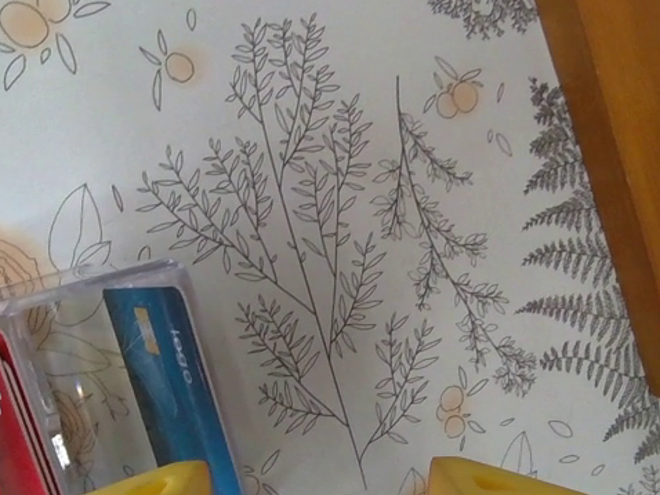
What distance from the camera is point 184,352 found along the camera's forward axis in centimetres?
10.7

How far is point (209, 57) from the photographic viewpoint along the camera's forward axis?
0.163 meters

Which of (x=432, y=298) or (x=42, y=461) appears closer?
(x=42, y=461)

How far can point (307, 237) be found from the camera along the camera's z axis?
173 millimetres

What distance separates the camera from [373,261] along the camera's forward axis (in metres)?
0.180

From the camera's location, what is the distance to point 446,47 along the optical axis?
0.611 feet

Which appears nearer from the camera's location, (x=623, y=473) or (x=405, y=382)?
(x=405, y=382)

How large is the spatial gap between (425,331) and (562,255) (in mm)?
61

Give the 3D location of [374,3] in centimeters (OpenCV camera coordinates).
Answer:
(1.4, -7.9, 17.8)

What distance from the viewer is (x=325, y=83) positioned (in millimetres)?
174

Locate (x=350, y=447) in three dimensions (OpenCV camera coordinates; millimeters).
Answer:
(7, 68, 179)

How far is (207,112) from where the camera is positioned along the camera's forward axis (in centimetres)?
16.3

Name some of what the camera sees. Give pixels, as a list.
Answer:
- tray [36, 293]

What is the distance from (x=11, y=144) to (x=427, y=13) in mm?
135

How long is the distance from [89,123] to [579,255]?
0.175 metres

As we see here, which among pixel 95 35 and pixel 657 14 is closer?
pixel 95 35

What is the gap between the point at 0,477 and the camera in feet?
0.380

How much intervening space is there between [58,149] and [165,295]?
0.074 m
